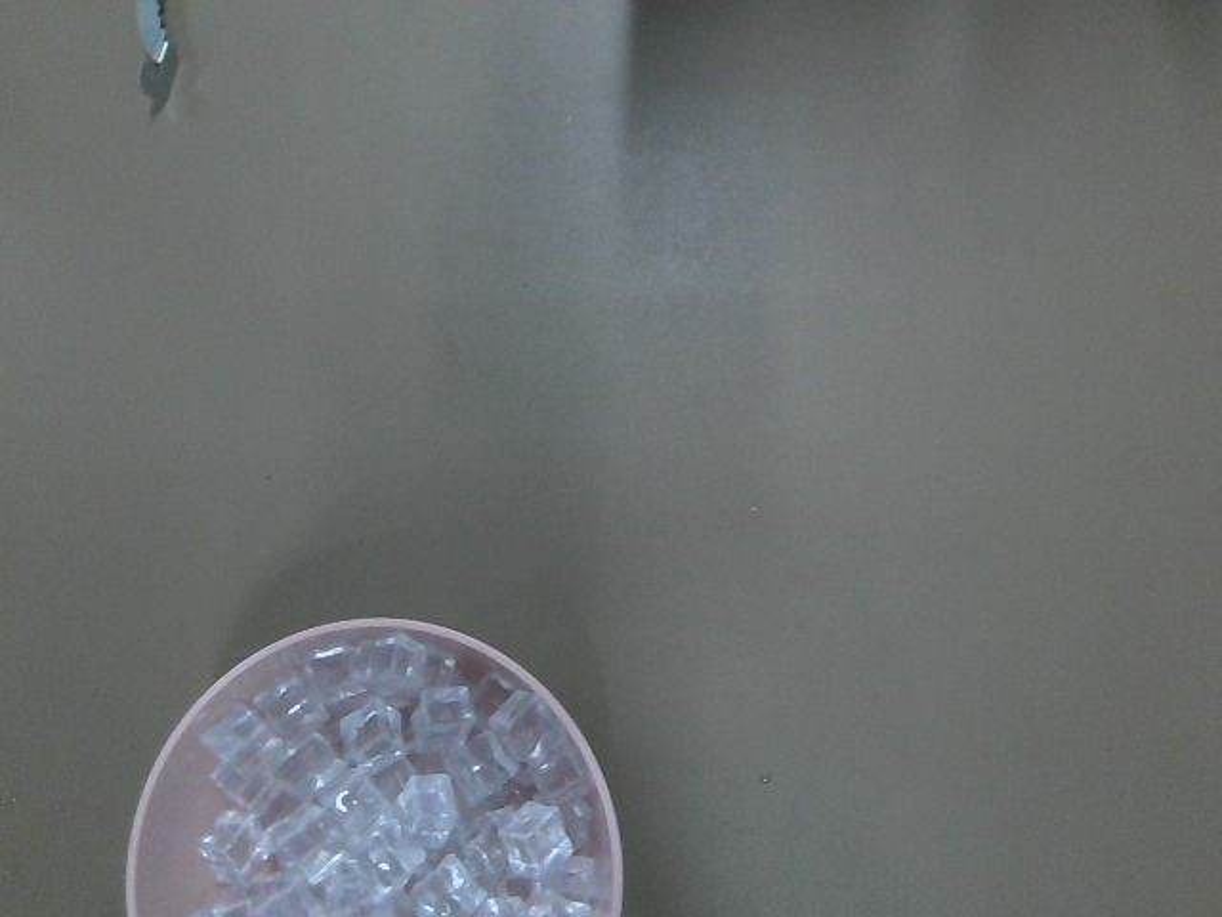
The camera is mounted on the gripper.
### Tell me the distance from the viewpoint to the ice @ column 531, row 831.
37.8 centimetres

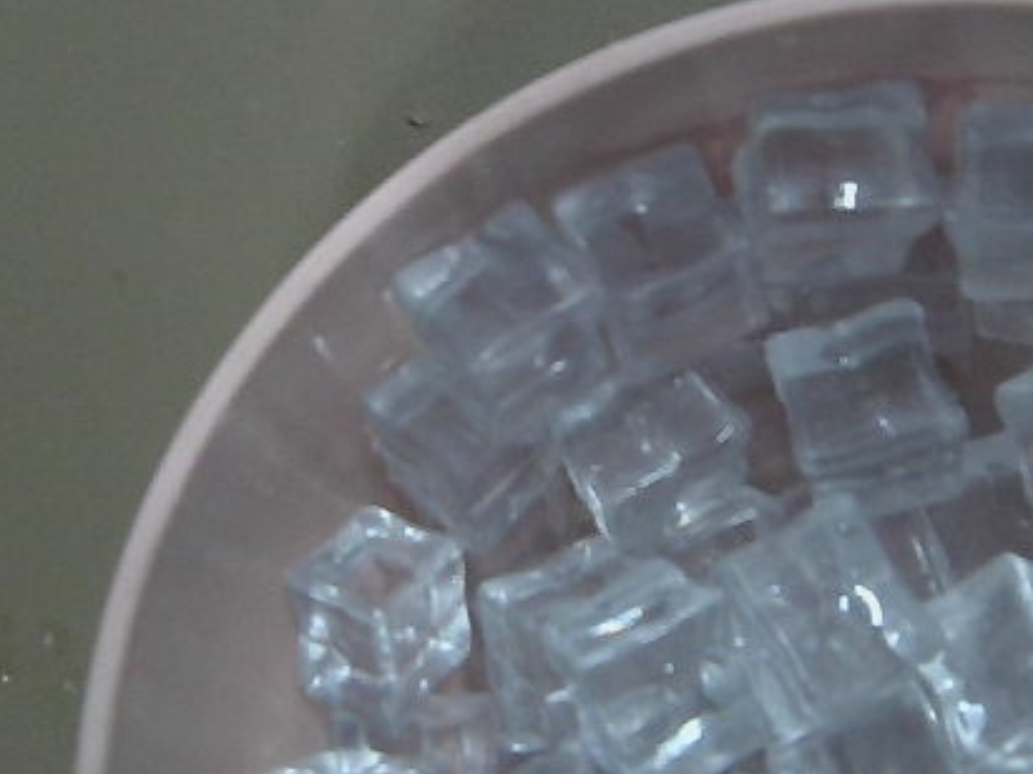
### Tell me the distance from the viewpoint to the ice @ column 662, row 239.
15.9 centimetres

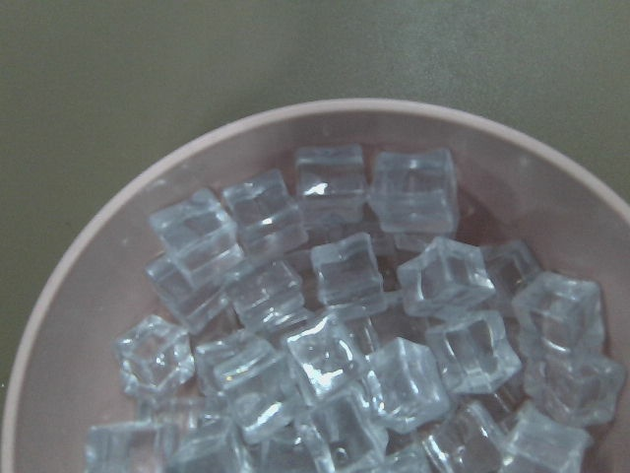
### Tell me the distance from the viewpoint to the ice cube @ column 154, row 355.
16.8 centimetres

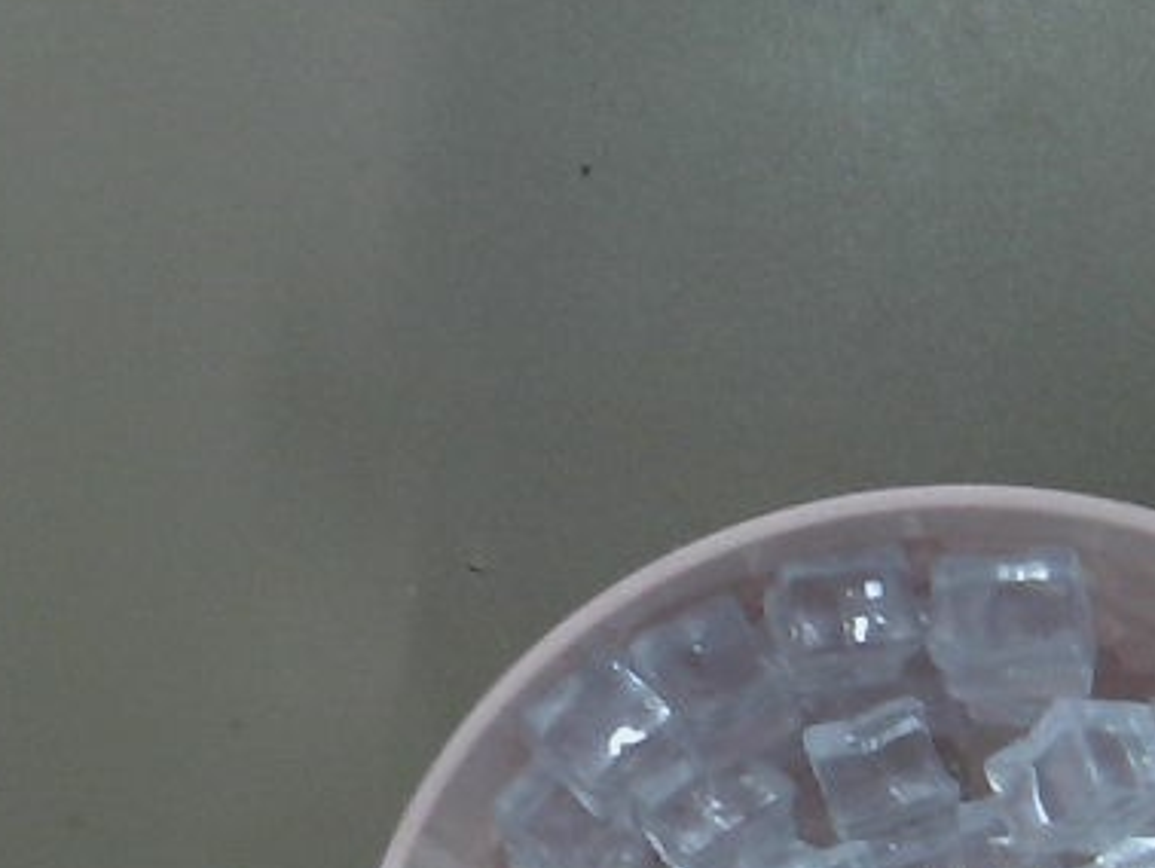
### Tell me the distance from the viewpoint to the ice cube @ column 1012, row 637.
24.0 centimetres

